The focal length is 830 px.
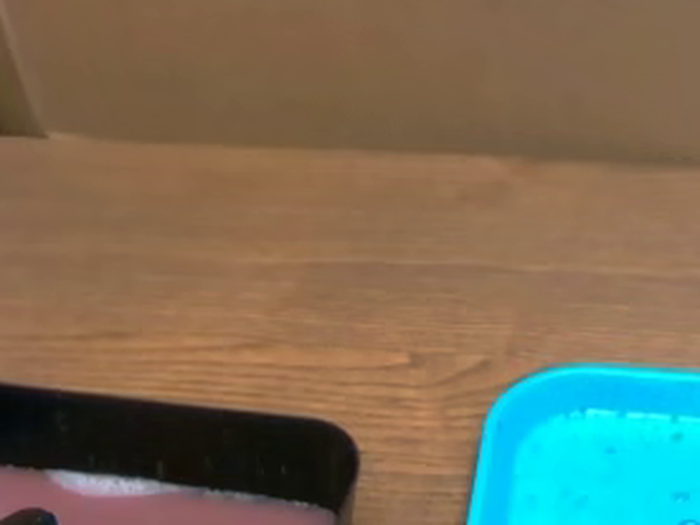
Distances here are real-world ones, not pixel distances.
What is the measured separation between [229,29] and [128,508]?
1.340 ft

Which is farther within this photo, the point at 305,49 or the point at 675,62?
the point at 305,49

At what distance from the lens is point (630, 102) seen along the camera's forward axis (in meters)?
0.57

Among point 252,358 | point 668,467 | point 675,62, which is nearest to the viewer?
point 668,467

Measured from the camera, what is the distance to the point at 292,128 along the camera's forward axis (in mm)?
664

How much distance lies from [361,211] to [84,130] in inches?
12.38

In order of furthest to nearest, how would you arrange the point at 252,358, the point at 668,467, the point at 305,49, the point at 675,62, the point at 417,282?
the point at 305,49
the point at 675,62
the point at 417,282
the point at 252,358
the point at 668,467

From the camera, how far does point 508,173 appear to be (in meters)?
0.58

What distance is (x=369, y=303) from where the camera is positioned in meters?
0.45

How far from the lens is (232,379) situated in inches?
15.85

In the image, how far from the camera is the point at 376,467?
0.34m

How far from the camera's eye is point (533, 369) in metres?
0.39

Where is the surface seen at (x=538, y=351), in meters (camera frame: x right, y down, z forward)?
(0.094, 0.044, 0.400)

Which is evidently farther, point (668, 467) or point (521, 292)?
point (521, 292)

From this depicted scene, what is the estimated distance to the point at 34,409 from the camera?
1.100 feet

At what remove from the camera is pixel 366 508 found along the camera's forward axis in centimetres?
32.3

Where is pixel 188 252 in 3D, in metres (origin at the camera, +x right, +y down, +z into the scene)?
(-0.094, -0.006, 0.516)

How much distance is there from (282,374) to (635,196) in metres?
0.28

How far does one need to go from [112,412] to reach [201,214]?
25.0 cm

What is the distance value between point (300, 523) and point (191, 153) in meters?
0.40

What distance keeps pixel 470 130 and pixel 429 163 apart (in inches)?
1.71

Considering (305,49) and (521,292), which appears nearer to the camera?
(521,292)

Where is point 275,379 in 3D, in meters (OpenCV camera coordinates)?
(-0.034, 0.055, 0.399)
